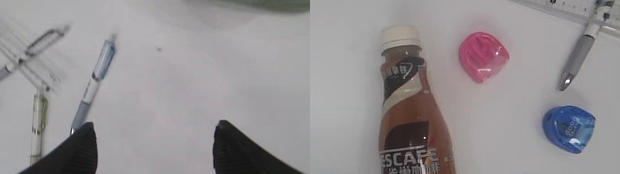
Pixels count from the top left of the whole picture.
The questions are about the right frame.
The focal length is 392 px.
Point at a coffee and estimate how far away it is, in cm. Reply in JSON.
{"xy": [416, 163], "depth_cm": 28.1}
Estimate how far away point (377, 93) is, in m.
0.340
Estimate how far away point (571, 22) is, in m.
0.366
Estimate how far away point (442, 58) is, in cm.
34.9
